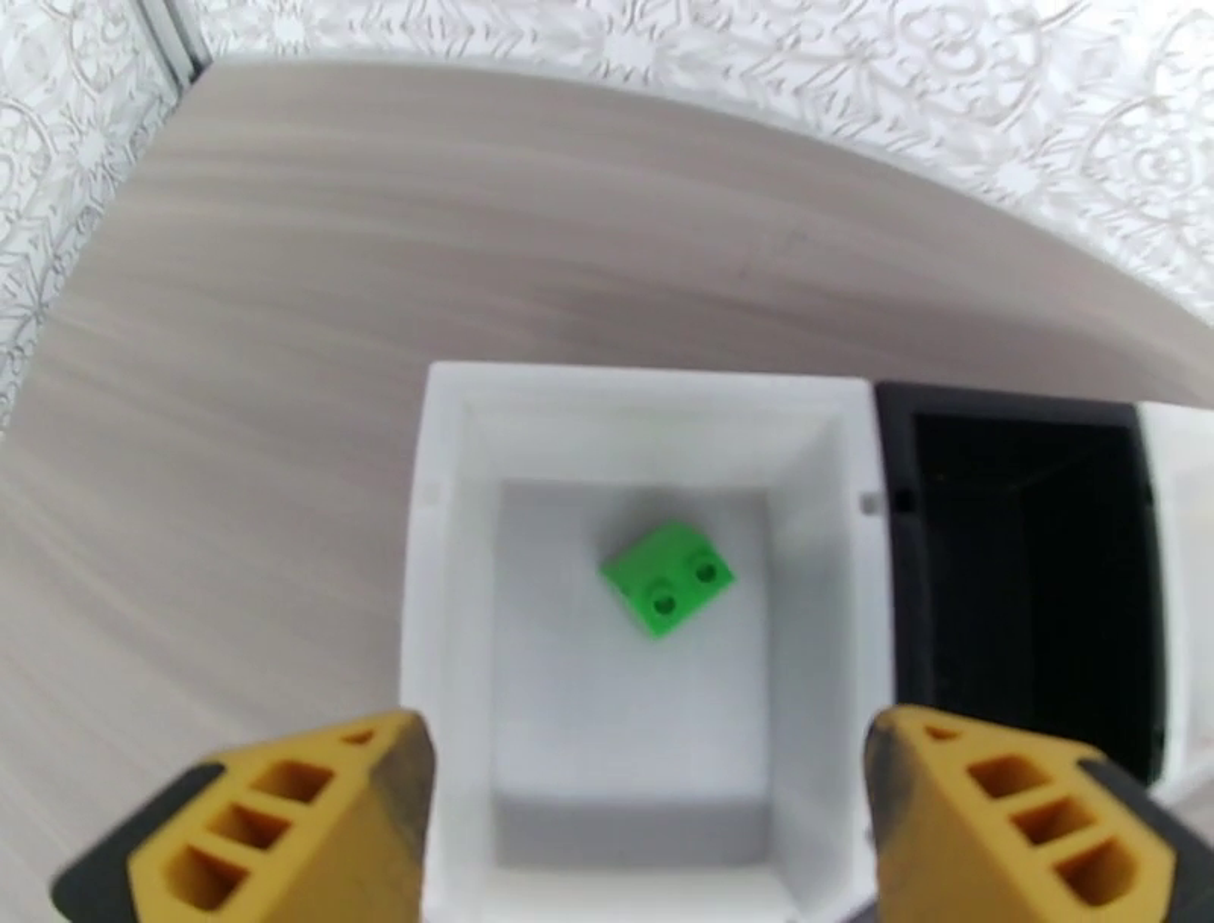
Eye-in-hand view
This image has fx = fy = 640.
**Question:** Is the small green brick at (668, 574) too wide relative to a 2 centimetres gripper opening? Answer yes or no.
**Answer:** yes

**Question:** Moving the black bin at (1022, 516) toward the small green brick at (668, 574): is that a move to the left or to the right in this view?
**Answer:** left

